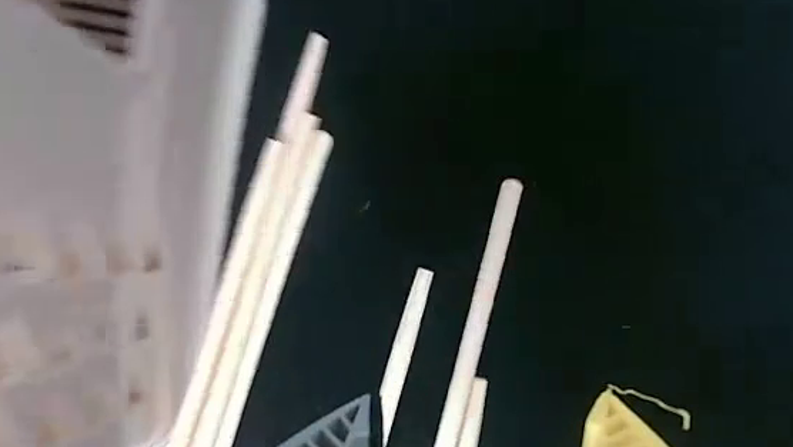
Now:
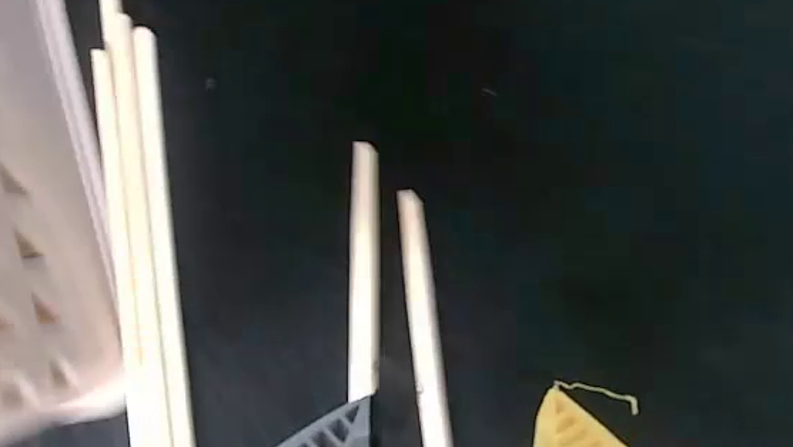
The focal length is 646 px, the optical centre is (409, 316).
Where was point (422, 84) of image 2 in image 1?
[568, 282]
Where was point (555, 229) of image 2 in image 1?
out of view
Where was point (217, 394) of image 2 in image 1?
out of view
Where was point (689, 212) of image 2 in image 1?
out of view
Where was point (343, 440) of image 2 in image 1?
on the gripper
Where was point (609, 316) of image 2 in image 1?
out of view
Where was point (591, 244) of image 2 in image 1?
out of view
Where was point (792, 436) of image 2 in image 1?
out of view
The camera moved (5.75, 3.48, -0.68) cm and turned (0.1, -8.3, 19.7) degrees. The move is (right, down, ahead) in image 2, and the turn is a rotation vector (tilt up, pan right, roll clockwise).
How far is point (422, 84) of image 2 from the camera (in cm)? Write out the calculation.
In image 1: (568, 282)
Lens distortion: small
Without the rotation = (568, 282) rotated by (-0.1, 8.3, -19.7) degrees = (648, 211)
Parallax in x = 648 - 422 = 226 px
Pixels from centre = 648 - 409 = 239 px
Depth = (focal length * move right - pixels from centre * move ahead) / parallax = (646 * 5.75 - 239 * (-0.68)) / 226 = (3714.5 - (-162.52)) / 226 = 3877.02 / 226 = 17.2 cm
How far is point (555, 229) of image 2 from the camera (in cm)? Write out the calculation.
In image 1: out of view, so can't triangulate
Estimated depth: about 17.1 cm
